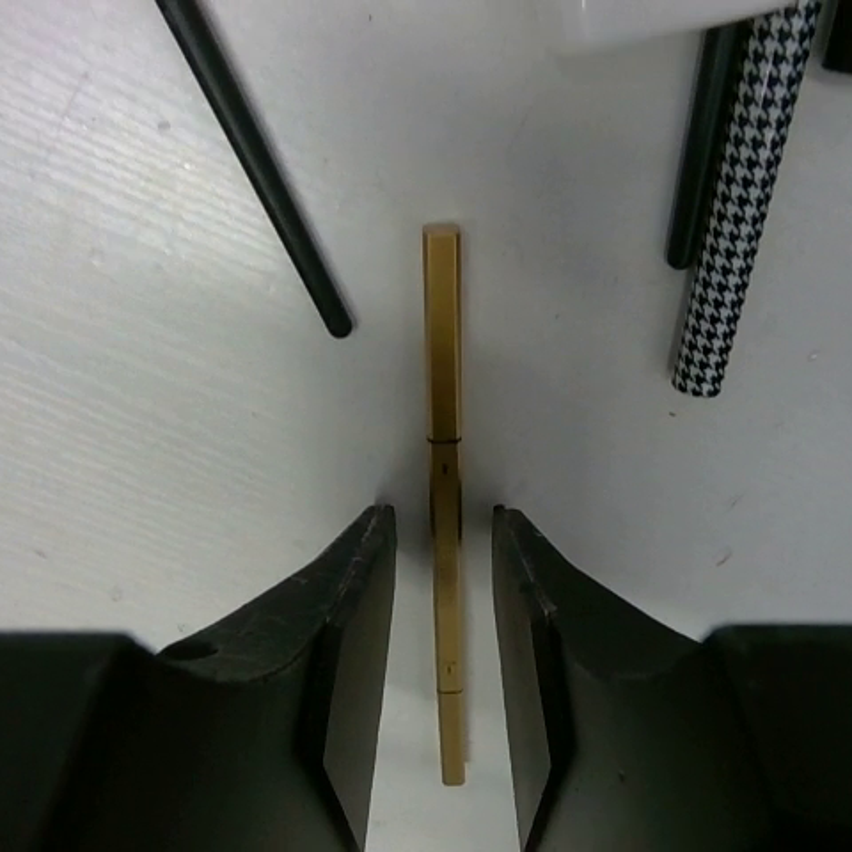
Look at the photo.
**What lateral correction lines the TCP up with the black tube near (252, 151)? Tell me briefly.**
Just about 29 mm left.

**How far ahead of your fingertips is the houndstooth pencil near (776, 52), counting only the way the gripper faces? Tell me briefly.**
21 mm forward.

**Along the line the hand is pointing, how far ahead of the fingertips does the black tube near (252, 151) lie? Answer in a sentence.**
It's 19 mm.

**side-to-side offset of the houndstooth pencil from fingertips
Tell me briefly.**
Should be 47 mm right.

